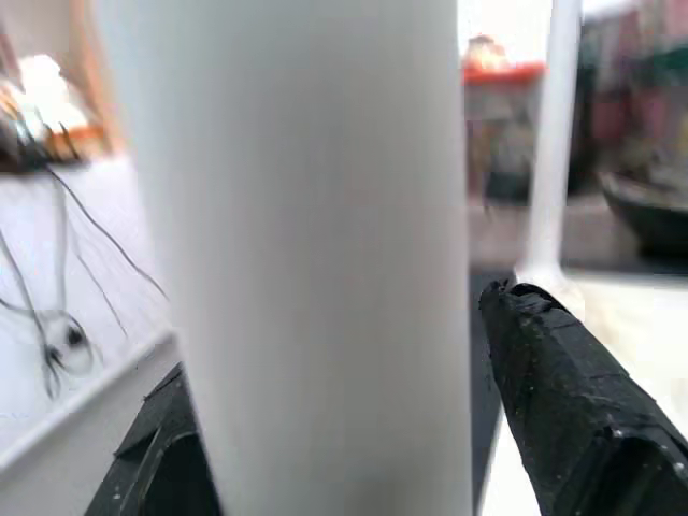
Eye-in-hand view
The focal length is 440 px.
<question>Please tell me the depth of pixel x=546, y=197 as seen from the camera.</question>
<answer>45.8 cm</answer>
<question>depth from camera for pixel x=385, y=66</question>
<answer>6.6 cm</answer>
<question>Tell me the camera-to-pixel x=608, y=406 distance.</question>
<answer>6.1 cm</answer>
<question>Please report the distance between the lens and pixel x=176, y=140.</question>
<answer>6.8 cm</answer>
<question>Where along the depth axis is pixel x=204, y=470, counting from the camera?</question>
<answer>6.2 cm</answer>
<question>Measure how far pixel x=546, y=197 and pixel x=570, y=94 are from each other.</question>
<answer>10.2 cm</answer>
